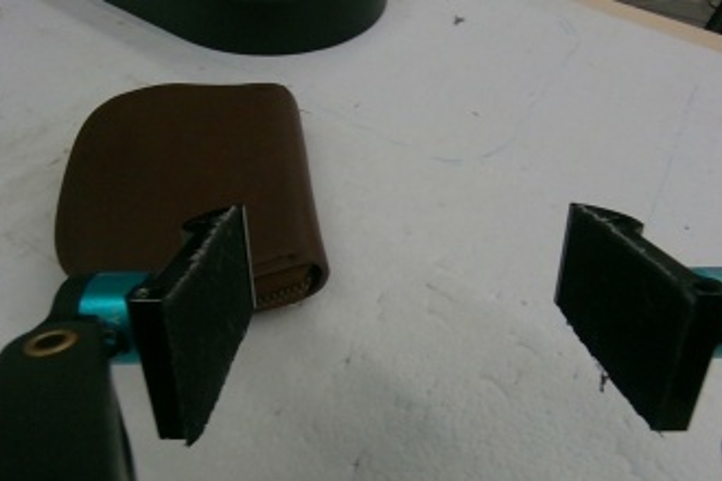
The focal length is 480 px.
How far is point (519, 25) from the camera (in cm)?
30.1
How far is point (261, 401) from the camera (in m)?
0.150
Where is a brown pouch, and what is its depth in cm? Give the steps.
Pixel: (189, 149)
Edges: (60, 197), (311, 197)
Size in the image = 311 - 60 = 251 px
Actual size: about 8.4 cm
Depth = focal length * actual size / size in the image = 480 * 8.4 / 251 = 16.1 cm
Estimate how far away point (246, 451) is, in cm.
14.0
